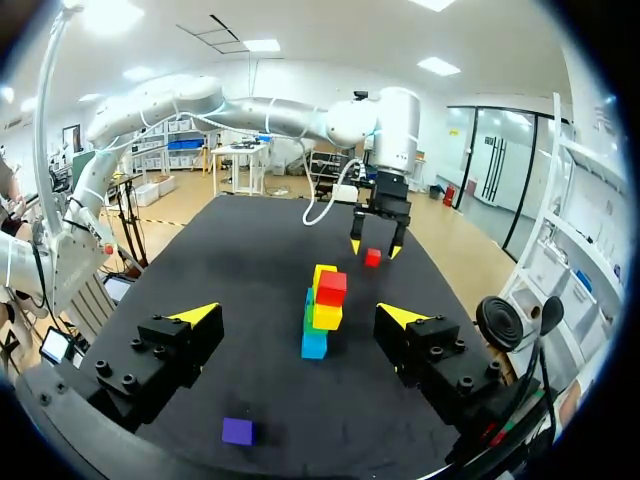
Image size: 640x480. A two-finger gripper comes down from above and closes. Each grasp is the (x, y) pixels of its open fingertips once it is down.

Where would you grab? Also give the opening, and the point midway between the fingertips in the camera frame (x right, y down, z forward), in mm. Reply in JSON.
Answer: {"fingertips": [[357, 257], [385, 263]], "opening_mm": 66, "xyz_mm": [149, 63, 462]}

